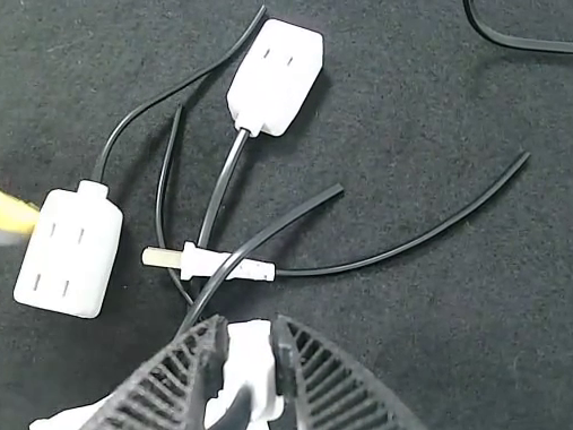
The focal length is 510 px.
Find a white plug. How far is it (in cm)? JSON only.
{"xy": [70, 255], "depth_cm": 20.5}
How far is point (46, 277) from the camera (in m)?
0.202
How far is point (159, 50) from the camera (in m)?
0.266
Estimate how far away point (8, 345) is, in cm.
21.6
